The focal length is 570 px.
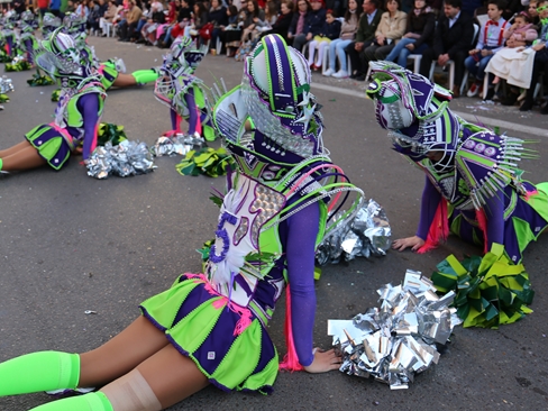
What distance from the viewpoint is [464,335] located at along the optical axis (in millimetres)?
2854

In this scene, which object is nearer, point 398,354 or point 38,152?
point 398,354

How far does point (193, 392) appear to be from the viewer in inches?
85.1

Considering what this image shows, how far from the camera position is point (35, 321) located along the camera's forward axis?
9.73ft

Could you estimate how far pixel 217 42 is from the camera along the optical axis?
14.1 meters

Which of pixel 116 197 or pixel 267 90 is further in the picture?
pixel 116 197

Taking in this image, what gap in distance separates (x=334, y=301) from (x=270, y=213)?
1.19 m

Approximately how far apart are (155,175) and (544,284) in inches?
135

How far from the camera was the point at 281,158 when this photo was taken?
2.10 metres

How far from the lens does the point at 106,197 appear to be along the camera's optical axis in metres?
4.81

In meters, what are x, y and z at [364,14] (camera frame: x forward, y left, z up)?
(9.97, -1.57, 3.35)

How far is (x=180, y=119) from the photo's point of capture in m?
6.37

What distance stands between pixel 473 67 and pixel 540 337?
623cm

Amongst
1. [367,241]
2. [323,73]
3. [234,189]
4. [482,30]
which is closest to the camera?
[234,189]

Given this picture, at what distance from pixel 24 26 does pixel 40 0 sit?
339 inches

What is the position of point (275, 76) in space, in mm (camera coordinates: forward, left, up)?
(1902, -4, 434)

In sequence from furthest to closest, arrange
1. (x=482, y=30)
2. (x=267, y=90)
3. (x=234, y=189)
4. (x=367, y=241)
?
(x=482, y=30) > (x=367, y=241) > (x=234, y=189) > (x=267, y=90)

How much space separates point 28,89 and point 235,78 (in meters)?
3.84

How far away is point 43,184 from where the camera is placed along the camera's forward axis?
5110 mm

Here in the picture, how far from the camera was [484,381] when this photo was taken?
253cm

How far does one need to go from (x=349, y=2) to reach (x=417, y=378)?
9.02 m

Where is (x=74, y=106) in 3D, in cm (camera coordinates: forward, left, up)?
(514, 186, 93)

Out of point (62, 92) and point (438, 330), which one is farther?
point (62, 92)
